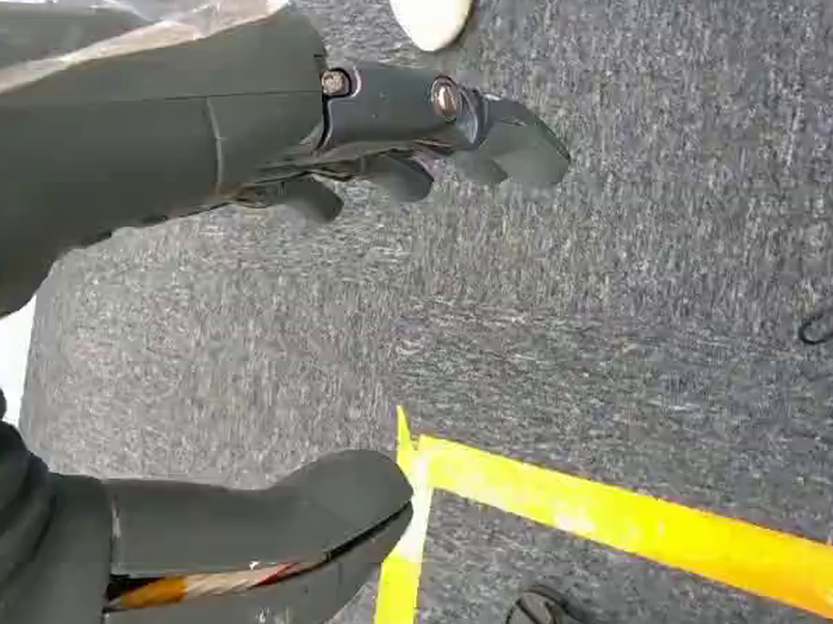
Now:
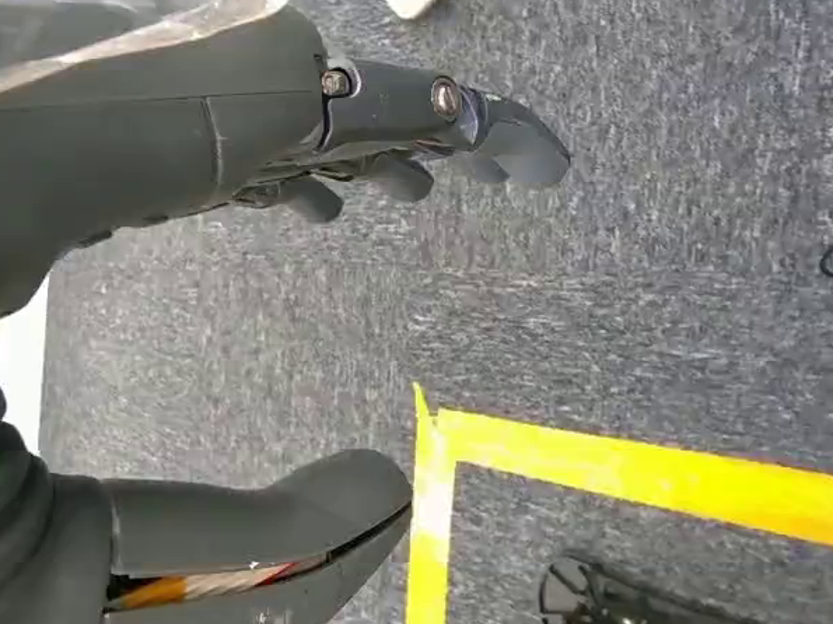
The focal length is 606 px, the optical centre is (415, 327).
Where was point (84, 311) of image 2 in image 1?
[75, 301]
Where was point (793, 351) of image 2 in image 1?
[766, 413]
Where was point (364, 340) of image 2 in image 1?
[352, 359]
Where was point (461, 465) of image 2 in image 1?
[438, 492]
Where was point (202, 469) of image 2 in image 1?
[181, 470]
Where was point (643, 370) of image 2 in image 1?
[622, 416]
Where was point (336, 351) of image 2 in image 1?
[323, 367]
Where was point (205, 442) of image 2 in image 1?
[186, 444]
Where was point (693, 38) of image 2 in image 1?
[694, 98]
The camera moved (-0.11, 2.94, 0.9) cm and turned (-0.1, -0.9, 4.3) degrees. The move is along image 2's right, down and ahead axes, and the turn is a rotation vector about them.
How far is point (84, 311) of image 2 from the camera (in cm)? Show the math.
In image 1: (75, 301)
Lens distortion: small
With the camera's turn undone = (75, 301) rotated by (0.1, 0.9, -4.3) degrees = (86, 325)
Disparity in y = 325 − 311 = 14 px
Pixels from centre = 325 − 327 = -2 px
Depth = (focal length × move down − pixels from centre × move ahead) ÷ disparity = (606 × 2.94 − (-2) × 0.9) ÷ 14 = (1781.64 − (-1.8)) ÷ 14 = 1783.44 ÷ 14 = 127.4 cm
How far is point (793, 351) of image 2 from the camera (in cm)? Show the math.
In image 1: (766, 413)
Lens distortion: small
With the camera's turn undone = (766, 413) rotated by (0.1, 0.9, -4.3) degrees = (784, 386)
Disparity in y = 386 − 351 = 35 px
Pixels from centre = 386 − 327 = 59 px
Depth = (focal length × move down − pixels from centre × move ahead) ÷ disparity = (606 × 2.94 − 59 × 0.9) ÷ 35 = (1781.64 − 53.1) ÷ 35 = 1728.54 ÷ 35 = 49.4 cm
